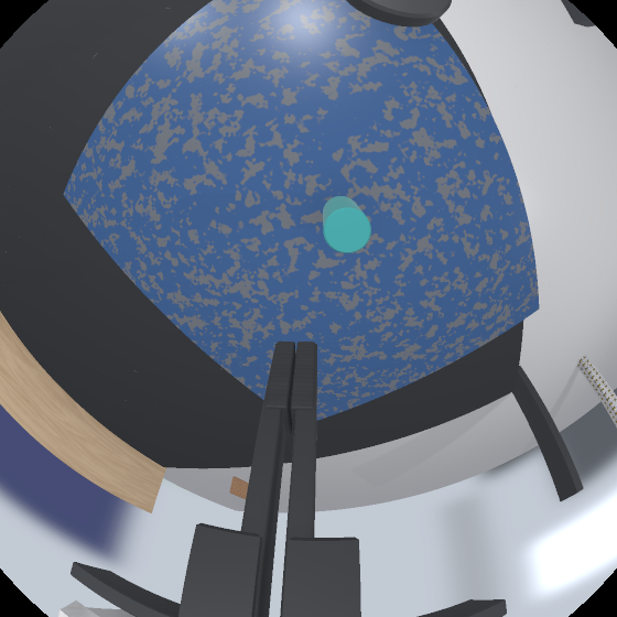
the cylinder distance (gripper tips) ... 8.1 centimeters
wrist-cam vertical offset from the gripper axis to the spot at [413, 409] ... 22.1 centimeters down
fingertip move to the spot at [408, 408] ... 15.0 centimeters to the right; 21.7 centimeters down; 12.1 centimeters forward
